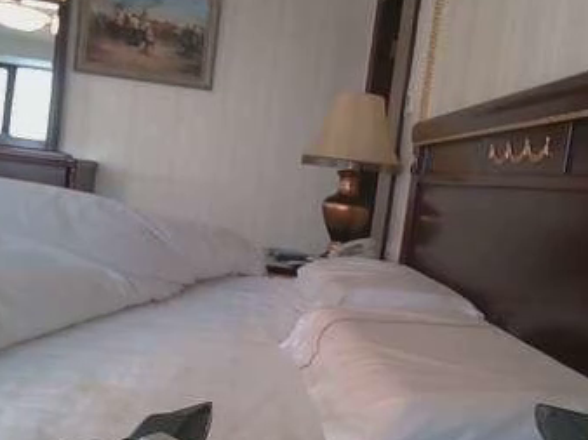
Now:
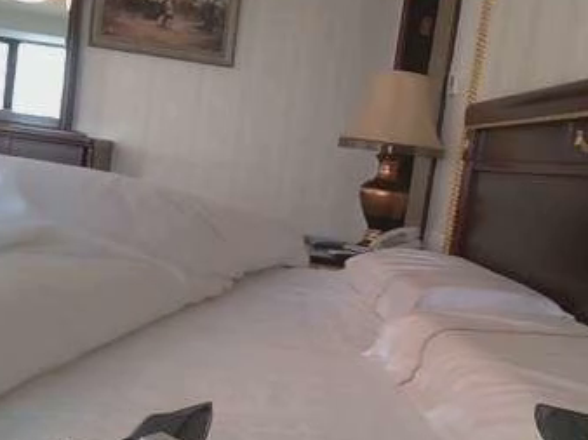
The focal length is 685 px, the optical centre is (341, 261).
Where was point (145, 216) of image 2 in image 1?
[85, 224]
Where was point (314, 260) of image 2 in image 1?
[271, 269]
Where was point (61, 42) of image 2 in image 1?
[51, 68]
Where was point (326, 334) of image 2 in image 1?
[252, 331]
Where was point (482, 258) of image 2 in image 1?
[423, 265]
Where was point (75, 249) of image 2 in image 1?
[14, 252]
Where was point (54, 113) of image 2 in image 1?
[43, 136]
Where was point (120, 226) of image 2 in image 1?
[60, 233]
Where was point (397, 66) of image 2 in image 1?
[368, 88]
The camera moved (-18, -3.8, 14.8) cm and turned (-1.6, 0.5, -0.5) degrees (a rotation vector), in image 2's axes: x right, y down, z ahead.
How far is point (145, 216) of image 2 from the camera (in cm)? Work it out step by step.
In image 1: (85, 224)
Lens distortion: small
Without the rotation = (85, 224) rotated by (1.6, -0.5, 0.5) degrees = (78, 202)
Shift in x = 78 - 145 = -67 px
Pixels from centre = 78 - 341 = -263 px
Depth = (focal length * move right - pixels from centre * move ahead) / shift = (685 * (-18) - (-263) * 14.8) / (-67) = (-12330 - (-3892.4)) / (-67) = -8437.6 / (-67) = 125.9 cm
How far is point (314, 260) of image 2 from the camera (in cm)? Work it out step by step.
In image 1: (271, 269)
Lens distortion: small
Without the rotation = (271, 269) rotated by (1.6, -0.5, 0.5) degrees = (265, 249)
Shift in x = 265 - 314 = -49 px
Pixels from centre = 265 - 341 = -76 px
Depth = (focal length * move right - pixels from centre * move ahead) / shift = (685 * (-18) - (-76) * 14.8) / (-49) = (-12330 - (-1124.8)) / (-49) = -11205.2 / (-49) = 228.7 cm
